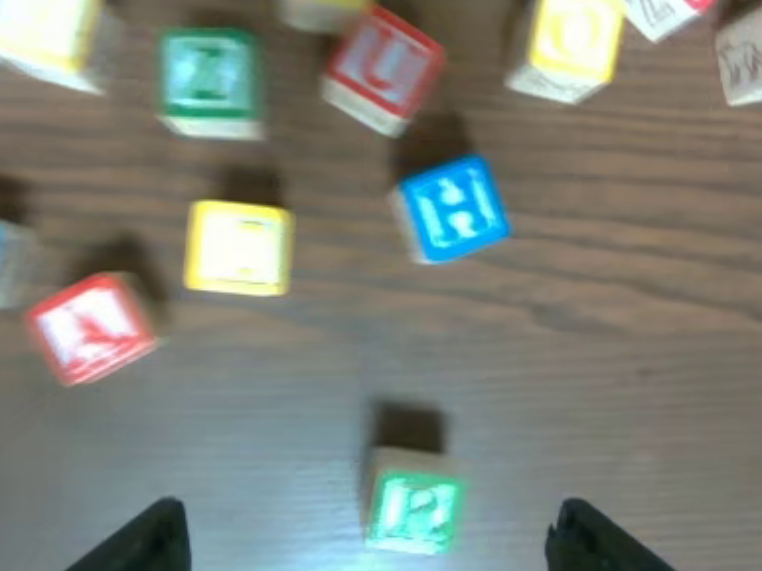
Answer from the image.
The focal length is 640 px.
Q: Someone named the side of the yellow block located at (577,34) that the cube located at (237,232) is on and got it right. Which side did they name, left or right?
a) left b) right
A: a
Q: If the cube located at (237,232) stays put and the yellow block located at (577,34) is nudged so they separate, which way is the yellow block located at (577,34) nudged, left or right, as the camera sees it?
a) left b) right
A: b
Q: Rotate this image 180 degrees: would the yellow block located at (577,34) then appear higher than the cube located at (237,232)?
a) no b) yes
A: a
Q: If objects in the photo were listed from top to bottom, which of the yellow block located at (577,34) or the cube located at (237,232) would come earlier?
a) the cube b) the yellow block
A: b
